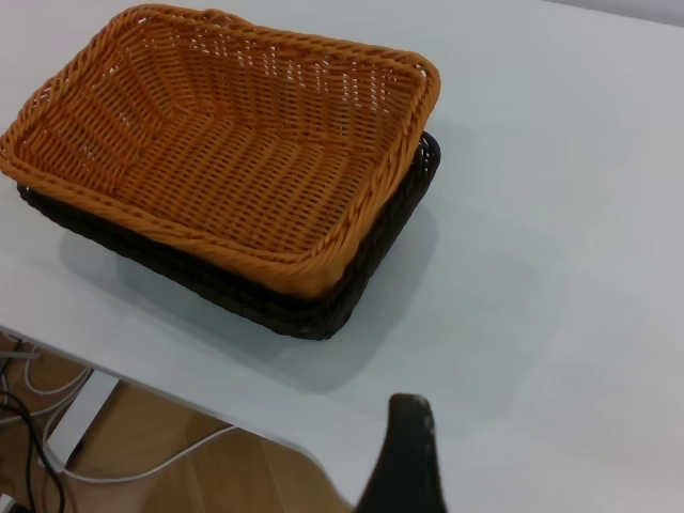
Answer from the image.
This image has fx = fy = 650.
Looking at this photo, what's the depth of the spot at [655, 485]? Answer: 45 centimeters
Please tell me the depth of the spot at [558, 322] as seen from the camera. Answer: 52 centimeters
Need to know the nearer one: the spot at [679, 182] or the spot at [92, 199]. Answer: The spot at [92, 199]
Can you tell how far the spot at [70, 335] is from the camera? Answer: 55 centimeters
